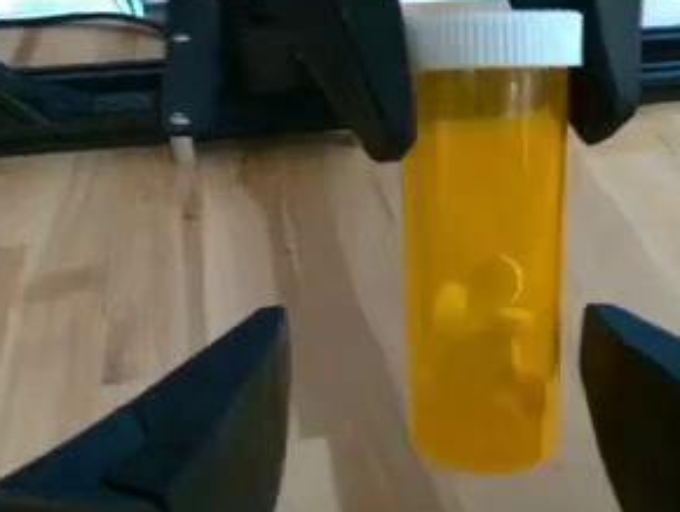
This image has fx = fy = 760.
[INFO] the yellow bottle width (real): 0.021 metres
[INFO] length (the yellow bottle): 0.058 metres
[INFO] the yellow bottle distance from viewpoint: 0.097 metres
